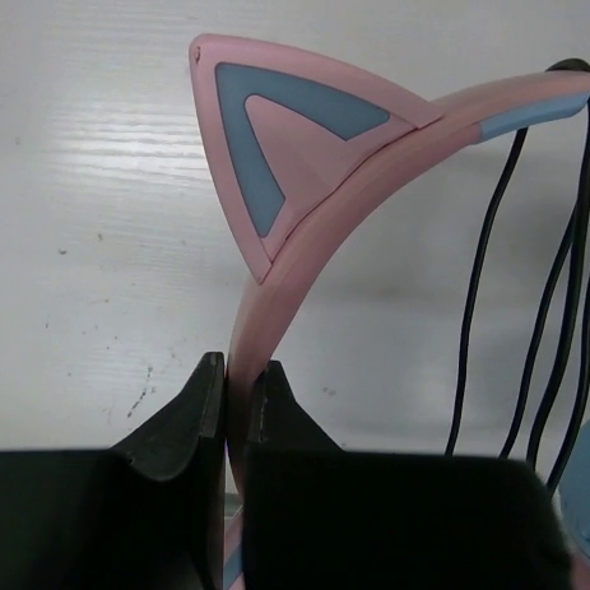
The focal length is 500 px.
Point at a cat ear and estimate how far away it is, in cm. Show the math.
Pixel: (292, 117)
Opposite edges: (203, 36), (340, 185)
Apparent size = √((340 − 203)² + (185 − 36)²) = 202 px
Real size ≈ 4.0 cm
Depth = focal length × real size ÷ apparent size = 500 × 4.0 ÷ 202 = 9.9 cm
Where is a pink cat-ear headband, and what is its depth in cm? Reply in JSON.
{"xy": [311, 139], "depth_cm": 10.5}
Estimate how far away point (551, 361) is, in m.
0.316
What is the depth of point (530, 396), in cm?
32.2
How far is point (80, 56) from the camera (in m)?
0.277
